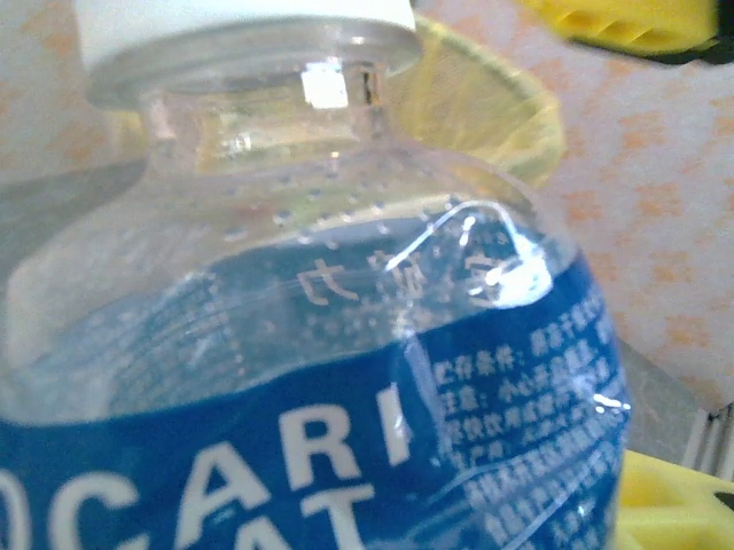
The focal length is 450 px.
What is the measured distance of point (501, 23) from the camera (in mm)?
639

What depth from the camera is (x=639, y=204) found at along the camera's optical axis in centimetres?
60.4

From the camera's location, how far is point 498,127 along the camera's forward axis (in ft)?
1.100

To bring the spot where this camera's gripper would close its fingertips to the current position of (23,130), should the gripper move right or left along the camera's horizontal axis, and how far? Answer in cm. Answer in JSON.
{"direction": "left", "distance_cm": 35.4}

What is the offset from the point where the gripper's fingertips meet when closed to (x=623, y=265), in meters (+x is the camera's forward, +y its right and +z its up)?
(0.550, 0.375, 0.050)

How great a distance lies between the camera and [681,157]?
1.817 feet

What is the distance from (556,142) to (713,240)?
442 mm

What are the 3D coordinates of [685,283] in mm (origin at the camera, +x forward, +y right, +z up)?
(600, 435, -10)

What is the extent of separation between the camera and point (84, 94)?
0.487 m

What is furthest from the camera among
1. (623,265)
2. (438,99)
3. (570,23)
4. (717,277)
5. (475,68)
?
(623,265)

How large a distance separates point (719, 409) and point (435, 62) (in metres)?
0.609

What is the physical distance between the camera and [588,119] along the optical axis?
1.997 ft

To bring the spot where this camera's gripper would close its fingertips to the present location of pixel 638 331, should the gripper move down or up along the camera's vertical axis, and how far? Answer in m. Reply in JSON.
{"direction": "down", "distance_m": 0.048}

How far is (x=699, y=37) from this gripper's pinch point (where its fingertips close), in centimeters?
14.3

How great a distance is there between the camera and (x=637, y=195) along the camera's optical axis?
0.601 m

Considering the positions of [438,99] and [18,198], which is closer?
[438,99]

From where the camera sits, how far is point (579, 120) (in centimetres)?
61.7

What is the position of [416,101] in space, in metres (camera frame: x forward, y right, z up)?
(0.397, 0.049, 0.154)

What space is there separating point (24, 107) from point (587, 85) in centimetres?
66.3

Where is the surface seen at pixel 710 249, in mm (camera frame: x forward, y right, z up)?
(568, 444, 34)

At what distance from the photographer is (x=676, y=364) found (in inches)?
25.34

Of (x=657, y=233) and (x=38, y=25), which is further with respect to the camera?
(x=657, y=233)

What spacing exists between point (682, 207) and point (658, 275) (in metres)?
0.098

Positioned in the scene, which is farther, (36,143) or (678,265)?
(678,265)

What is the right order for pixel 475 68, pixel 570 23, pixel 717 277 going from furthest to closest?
1. pixel 717 277
2. pixel 475 68
3. pixel 570 23

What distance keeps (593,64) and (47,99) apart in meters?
0.645

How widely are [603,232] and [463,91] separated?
39.3 cm
